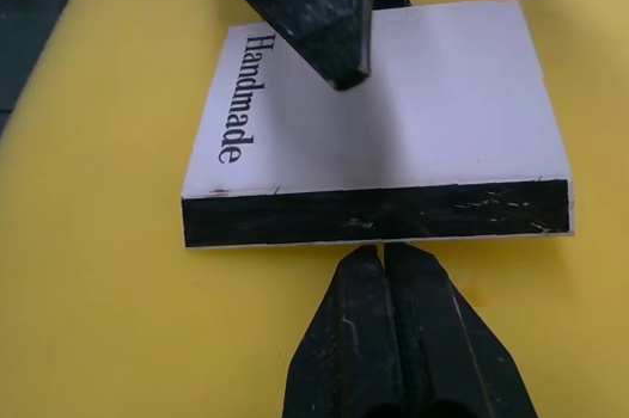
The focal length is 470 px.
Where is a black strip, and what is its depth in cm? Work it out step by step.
Pixel: (514, 208)
Opposite edges: (182, 222), (568, 206)
Span in pixels = √((568 − 182)² + (222 − 206)²) = 386 px
Actual span ≈ 8.3 cm
Depth = focal length × actual span / span in pixels = 470 × 8.3 / 386 = 10.1 cm
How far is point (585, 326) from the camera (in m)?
0.09
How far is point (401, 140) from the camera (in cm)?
10.5
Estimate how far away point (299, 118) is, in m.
0.11
